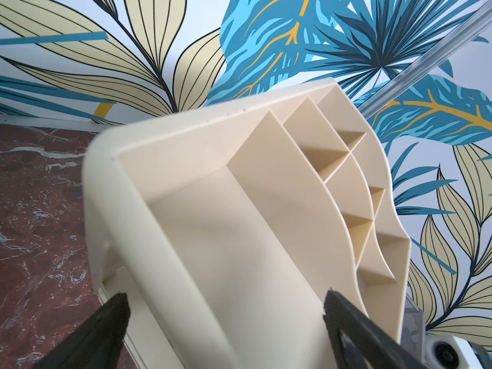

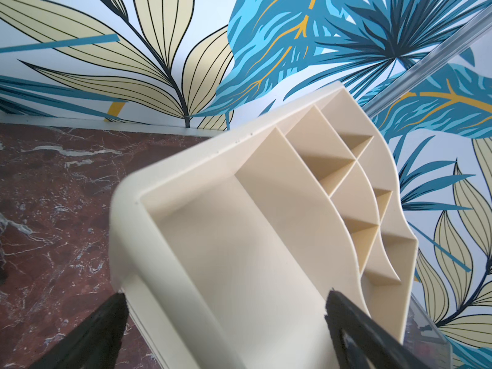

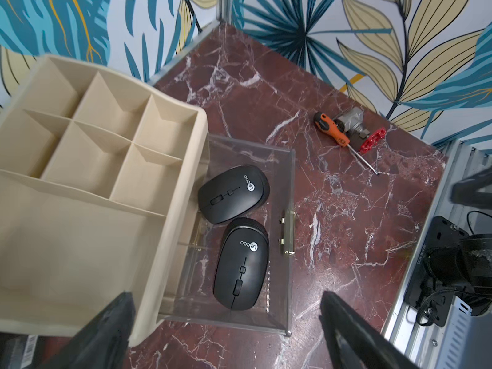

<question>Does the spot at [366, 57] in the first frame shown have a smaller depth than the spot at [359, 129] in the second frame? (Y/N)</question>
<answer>N.</answer>
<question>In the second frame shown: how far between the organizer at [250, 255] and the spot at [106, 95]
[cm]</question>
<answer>36 centimetres.</answer>
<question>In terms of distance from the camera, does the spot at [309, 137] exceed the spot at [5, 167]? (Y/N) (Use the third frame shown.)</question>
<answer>Y.</answer>
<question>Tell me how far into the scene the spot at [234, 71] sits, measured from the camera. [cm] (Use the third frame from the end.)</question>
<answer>39 centimetres.</answer>
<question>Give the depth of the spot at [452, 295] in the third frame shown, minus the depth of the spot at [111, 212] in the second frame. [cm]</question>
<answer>38 centimetres.</answer>
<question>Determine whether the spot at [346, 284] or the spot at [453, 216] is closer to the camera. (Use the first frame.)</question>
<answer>The spot at [346, 284].</answer>
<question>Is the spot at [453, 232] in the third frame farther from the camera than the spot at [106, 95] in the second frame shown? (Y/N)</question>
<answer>Y.</answer>
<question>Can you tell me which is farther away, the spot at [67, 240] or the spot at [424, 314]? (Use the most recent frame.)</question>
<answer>The spot at [424, 314].</answer>
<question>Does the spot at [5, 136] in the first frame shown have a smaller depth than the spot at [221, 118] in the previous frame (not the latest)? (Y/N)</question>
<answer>Y.</answer>
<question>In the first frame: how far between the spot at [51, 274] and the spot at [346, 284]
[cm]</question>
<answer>32 centimetres.</answer>
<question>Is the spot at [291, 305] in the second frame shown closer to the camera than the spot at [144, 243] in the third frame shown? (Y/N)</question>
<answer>Y.</answer>
